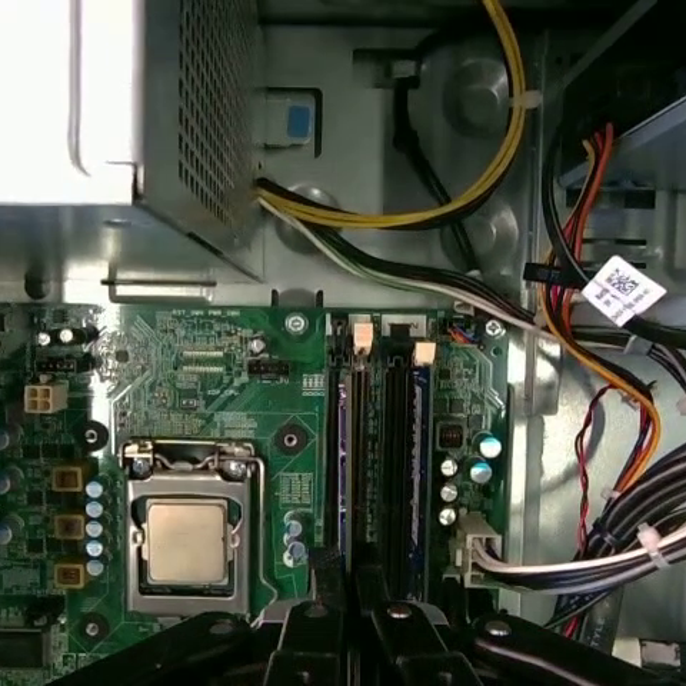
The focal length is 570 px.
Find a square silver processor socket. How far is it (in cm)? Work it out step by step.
Location: (186, 549)
Edges: (185, 499), (185, 585)
Apparent span = 585 - 499 = 86 px
Actual span ~ 3.3 cm
Depth = focal length * actual span / apparent span = 570 * 3.3 / 86 = 21.9 cm
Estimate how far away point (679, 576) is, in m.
0.23
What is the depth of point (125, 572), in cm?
21.1
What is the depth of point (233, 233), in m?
0.14
